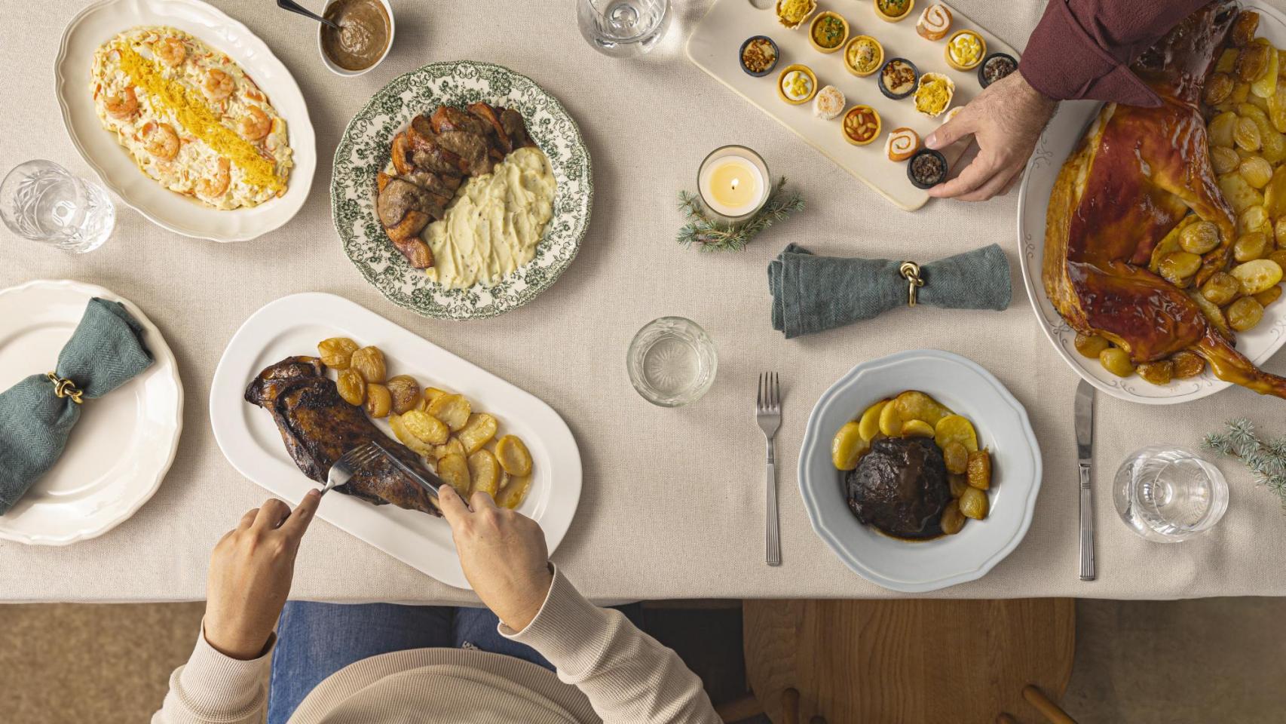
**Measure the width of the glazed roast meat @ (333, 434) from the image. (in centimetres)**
Approx. 8.4cm.

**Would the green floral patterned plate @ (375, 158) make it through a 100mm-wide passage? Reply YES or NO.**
NO.

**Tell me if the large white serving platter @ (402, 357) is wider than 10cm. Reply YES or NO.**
YES.

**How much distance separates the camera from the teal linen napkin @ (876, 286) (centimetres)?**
Approx. 87.2cm.

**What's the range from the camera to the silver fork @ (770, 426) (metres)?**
Approx. 0.887m.

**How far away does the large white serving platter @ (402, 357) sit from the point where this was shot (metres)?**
Approx. 0.900m.

